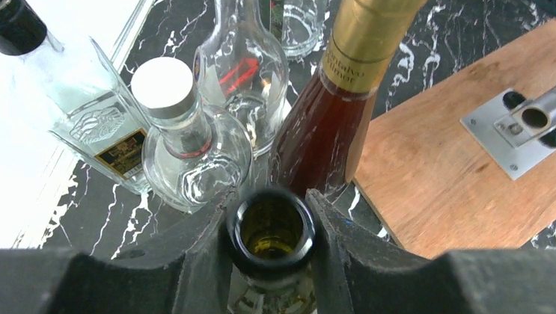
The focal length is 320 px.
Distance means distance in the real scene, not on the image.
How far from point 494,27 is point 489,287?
617mm

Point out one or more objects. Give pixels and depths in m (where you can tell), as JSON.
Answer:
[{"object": "round clear bottle", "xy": [188, 153]}, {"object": "dark green bottle", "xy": [271, 262]}, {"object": "amber bottle", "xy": [323, 131], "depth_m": 0.186}, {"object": "square clear bottle", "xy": [91, 116]}]

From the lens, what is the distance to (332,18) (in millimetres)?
502

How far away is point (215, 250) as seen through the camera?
107mm

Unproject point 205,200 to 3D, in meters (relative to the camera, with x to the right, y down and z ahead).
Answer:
(-0.059, 0.035, 0.262)

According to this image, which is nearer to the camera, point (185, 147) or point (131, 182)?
point (185, 147)

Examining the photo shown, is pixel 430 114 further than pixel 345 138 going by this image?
Yes

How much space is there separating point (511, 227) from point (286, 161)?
1.050 ft

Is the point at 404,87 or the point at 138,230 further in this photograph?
the point at 404,87

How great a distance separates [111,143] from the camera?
10.36 inches

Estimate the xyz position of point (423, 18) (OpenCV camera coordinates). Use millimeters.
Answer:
(230, -220, 510)

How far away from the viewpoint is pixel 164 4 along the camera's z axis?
494 millimetres

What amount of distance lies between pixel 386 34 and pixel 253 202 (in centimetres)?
7.9

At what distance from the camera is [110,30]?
0.47 meters

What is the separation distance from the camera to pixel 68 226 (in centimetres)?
37.1

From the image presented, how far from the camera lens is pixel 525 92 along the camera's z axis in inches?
17.82

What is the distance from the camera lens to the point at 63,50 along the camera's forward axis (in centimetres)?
20.1

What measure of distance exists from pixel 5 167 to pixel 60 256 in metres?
0.42
